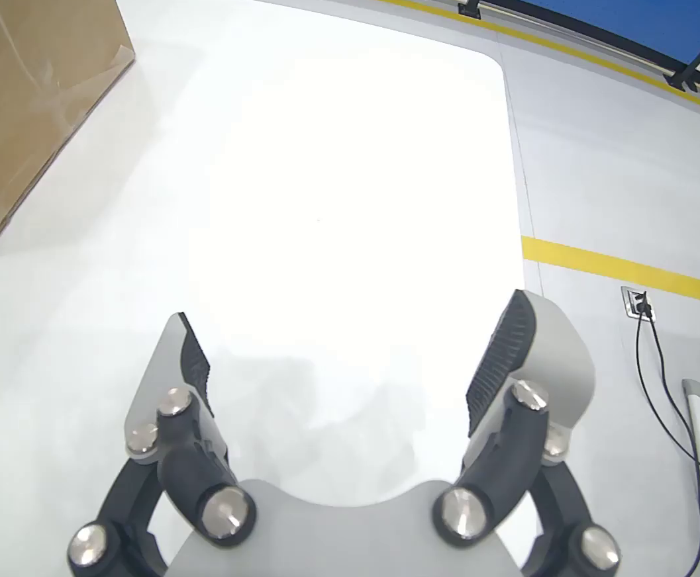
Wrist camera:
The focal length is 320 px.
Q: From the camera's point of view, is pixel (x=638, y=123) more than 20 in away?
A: yes
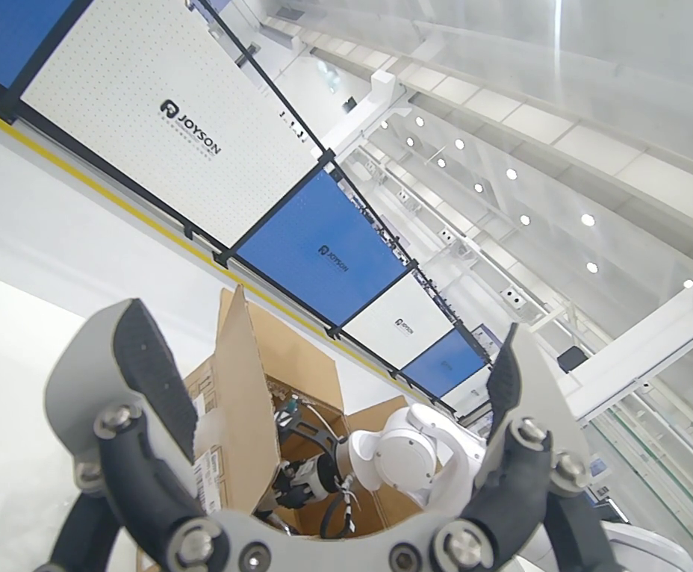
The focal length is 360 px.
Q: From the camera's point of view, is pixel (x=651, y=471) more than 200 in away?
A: yes
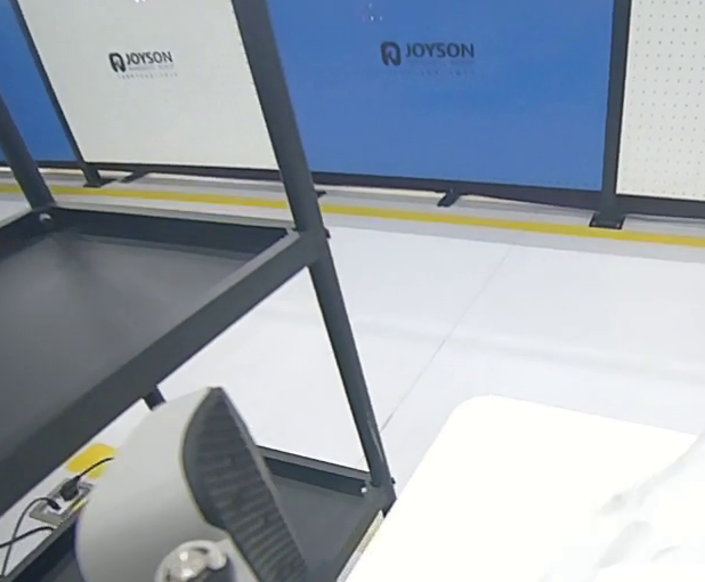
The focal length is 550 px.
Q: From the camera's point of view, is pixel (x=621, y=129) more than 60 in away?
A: yes
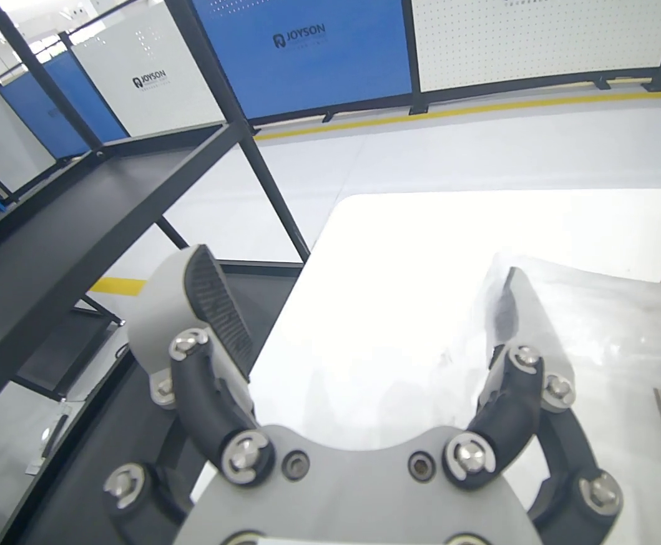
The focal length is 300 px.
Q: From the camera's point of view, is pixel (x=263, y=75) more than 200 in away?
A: no
